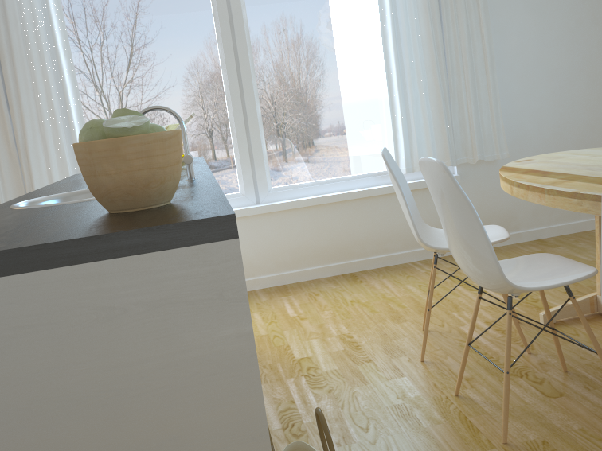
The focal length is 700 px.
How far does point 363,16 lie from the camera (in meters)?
4.60

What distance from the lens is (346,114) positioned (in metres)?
4.67

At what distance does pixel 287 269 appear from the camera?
4.66 metres

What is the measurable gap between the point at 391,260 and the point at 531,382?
221 centimetres

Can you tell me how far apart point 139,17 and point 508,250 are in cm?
283

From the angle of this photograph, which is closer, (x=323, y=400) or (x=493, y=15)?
(x=323, y=400)

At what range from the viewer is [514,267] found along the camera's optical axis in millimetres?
2465

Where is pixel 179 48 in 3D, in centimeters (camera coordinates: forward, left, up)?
(445, 76, 112)

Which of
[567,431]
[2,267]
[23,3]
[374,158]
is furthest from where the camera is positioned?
[374,158]

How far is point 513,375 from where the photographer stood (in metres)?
2.68

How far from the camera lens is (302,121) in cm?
464

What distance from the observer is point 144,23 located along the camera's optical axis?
4.40 m

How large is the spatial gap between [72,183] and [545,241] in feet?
11.0

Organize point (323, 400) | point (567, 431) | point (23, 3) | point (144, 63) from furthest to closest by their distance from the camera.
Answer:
point (144, 63)
point (23, 3)
point (323, 400)
point (567, 431)

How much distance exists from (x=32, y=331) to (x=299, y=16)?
149 inches

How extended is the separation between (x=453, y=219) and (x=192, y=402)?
1.29 metres

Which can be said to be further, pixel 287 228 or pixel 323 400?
pixel 287 228

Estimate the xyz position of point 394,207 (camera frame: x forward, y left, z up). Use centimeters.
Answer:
(471, -63, 12)

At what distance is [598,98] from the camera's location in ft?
15.9

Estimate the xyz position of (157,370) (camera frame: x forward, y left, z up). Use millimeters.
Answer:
(1125, 225, -228)

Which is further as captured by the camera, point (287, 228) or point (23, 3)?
point (287, 228)

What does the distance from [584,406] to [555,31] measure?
318 centimetres

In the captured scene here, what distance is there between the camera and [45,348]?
109cm
